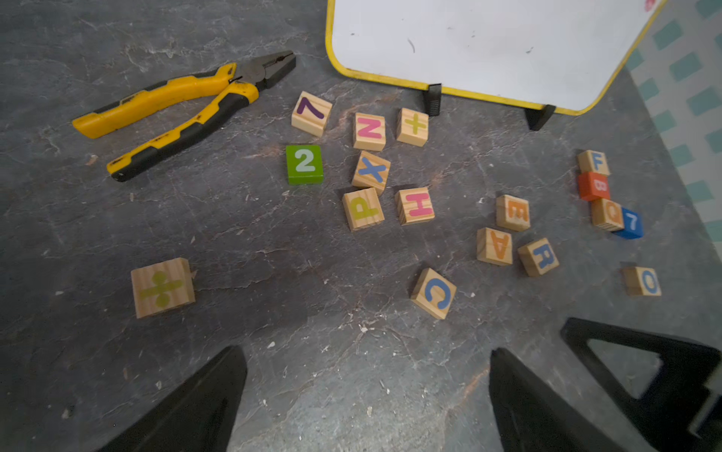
[request] For this image, determine the depth of the spot at (587, 120). (in centimetres) Leave out the unit.
[reply] 36.3
[request] If I'm looking through this camera, how far away is the spot at (573, 98)? (in centimetres) Leave out the unit.
[reply] 30.8
[request] How far back from the lens is the spot at (273, 202)? (in centimetres) Leave out the unit.
[reply] 21.6
[request] From where this photo was taken, how far away is the spot at (240, 93)? (in centimetres) Leave out the unit.
[reply] 21.6
